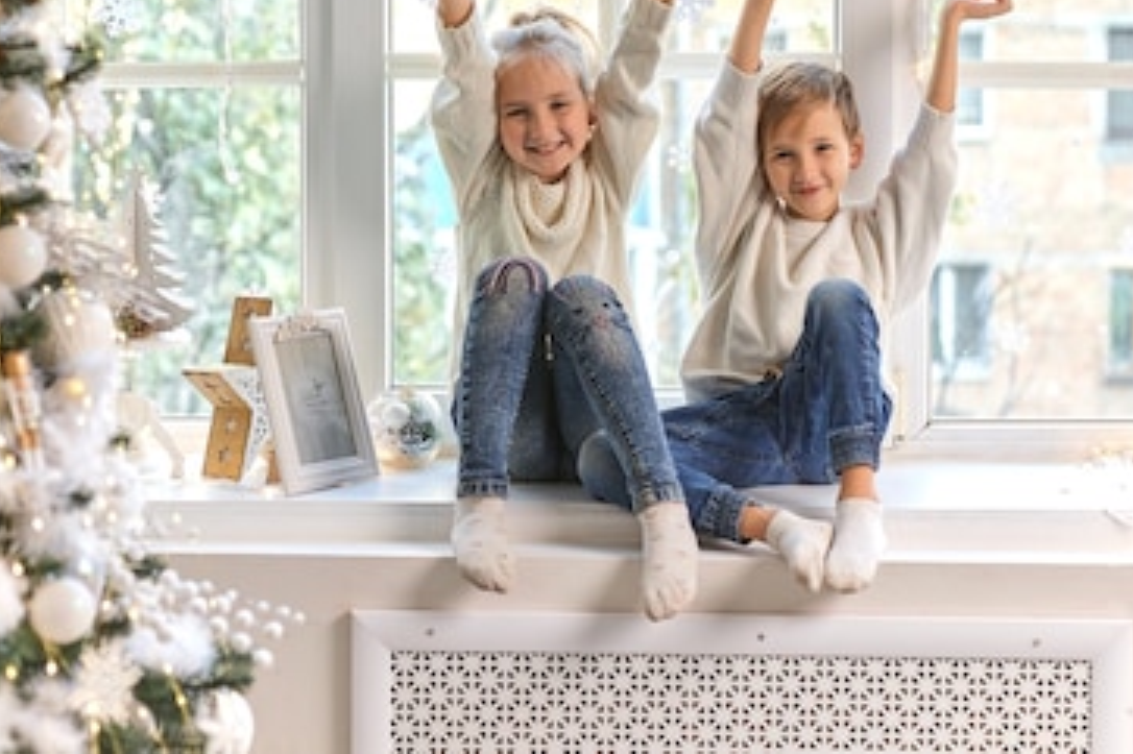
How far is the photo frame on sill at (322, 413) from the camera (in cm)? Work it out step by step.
Opposite edges: (298, 312), (333, 489)
Real span ~ 21.6 cm
Apparent span = sqrt((333 - 298)**2 + (489 - 312)**2) = 180 px
Focal length ~ 2450 px
Distance = focal length * real span / apparent span = 2450 * 21.6 / 180 = 294.0 cm
